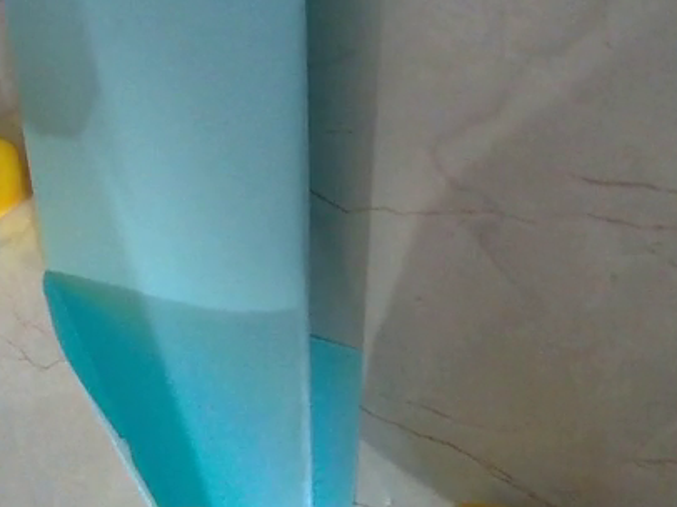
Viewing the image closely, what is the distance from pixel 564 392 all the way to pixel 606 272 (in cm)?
1.7

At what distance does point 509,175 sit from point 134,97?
0.08m

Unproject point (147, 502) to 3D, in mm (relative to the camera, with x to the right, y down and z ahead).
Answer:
(-44, 58, 146)

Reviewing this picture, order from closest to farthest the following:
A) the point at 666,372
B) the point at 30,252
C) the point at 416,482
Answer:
the point at 666,372
the point at 416,482
the point at 30,252

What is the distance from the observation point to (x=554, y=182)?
8.4cm

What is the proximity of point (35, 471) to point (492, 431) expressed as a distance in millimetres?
142

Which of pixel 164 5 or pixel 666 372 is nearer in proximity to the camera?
pixel 666 372

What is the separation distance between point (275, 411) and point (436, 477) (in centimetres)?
3.1

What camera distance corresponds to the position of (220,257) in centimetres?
12.0

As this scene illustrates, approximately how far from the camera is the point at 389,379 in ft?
0.34

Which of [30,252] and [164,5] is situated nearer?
[164,5]

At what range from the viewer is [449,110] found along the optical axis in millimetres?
92

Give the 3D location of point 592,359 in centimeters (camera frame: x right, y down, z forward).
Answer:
(3.2, 1.3, 8.3)

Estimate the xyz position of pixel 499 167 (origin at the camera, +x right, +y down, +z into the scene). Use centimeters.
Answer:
(2.1, -1.1, 8.8)

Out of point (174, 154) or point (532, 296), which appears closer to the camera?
point (532, 296)

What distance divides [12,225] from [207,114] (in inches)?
3.28

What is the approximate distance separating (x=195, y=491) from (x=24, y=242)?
82mm

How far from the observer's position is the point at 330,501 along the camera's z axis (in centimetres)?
11.2

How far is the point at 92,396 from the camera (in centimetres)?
15.1

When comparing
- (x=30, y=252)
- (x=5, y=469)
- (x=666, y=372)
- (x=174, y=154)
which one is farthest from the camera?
(x=5, y=469)

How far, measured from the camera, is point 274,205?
0.11 m

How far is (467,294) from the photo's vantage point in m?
0.09

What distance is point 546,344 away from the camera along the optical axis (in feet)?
0.28
